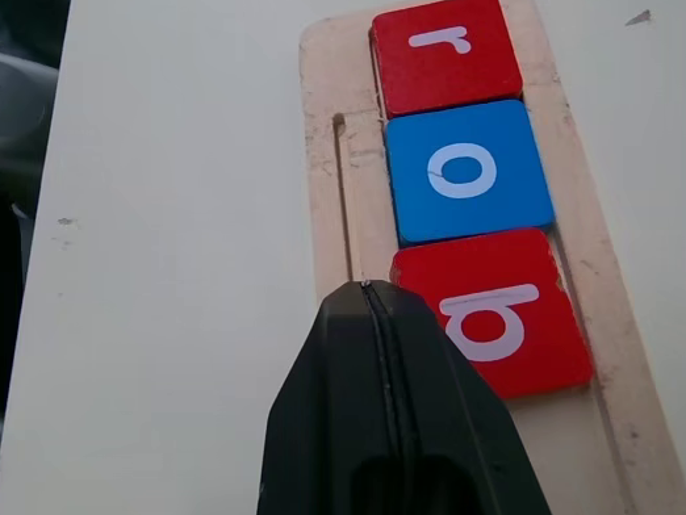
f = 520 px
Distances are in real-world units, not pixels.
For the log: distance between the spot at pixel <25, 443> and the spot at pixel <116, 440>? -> About 2.4 cm apart.
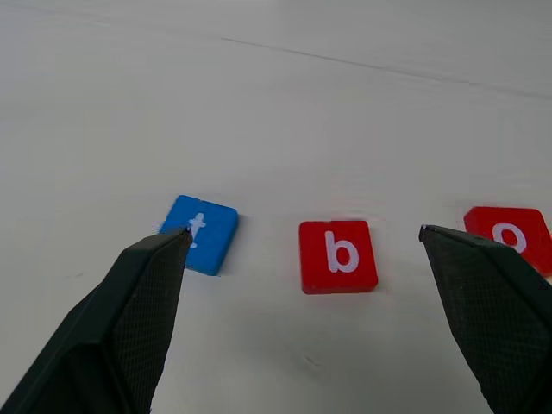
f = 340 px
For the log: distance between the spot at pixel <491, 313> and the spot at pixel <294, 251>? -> About 11.1 cm apart.
